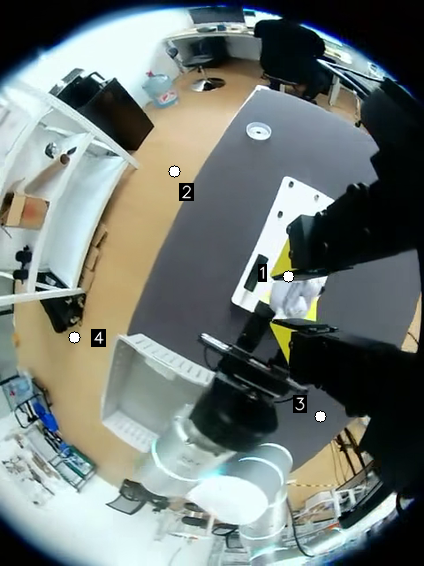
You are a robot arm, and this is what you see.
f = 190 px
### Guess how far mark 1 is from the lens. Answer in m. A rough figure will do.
roughly 0.10 m

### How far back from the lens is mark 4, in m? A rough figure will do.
roughly 1.45 m

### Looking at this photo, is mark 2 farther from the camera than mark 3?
yep

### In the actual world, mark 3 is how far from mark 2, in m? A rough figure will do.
roughly 1.53 m

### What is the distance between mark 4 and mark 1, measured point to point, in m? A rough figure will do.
roughly 1.95 m

